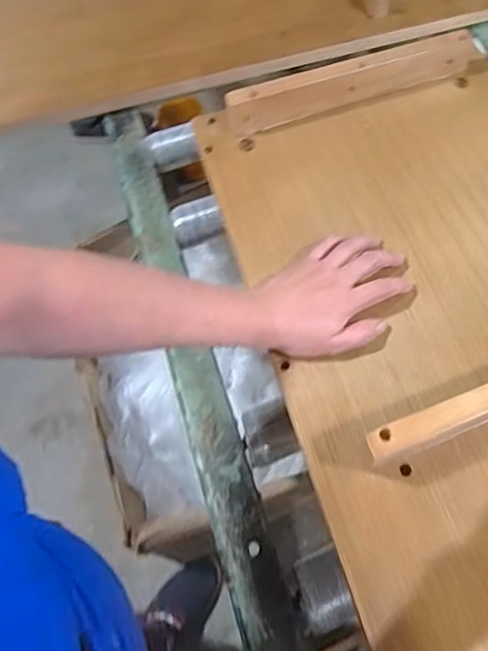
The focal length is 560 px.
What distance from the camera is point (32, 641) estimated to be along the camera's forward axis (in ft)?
1.019

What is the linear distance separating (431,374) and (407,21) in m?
0.659

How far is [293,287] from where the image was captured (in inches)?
20.40

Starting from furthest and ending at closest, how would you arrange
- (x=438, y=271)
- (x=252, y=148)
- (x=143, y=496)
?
(x=143, y=496), (x=252, y=148), (x=438, y=271)

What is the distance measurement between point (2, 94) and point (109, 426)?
555mm

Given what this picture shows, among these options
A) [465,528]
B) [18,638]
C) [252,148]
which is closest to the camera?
[18,638]

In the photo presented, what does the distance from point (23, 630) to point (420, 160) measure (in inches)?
21.09

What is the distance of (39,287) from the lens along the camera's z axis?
1.230 feet

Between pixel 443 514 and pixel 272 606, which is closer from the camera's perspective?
pixel 443 514

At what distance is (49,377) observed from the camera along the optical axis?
1577 millimetres

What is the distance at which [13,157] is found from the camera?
1.784 meters

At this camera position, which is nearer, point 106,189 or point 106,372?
point 106,372

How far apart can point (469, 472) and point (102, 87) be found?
730 millimetres

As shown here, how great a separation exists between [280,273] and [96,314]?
19.7 centimetres

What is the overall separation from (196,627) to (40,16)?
3.784 ft

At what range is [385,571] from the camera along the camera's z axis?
1.544 feet

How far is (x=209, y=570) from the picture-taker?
49.92 inches

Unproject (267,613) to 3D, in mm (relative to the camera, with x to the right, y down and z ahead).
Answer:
(27, 242, 579)

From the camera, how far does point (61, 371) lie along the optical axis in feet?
5.209

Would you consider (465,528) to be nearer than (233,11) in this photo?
Yes

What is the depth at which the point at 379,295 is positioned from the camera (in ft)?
1.712

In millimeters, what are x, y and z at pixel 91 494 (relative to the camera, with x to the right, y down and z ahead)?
(-307, 319, 1332)

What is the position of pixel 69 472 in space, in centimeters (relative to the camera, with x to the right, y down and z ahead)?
(-36.2, 28.0, 135.6)
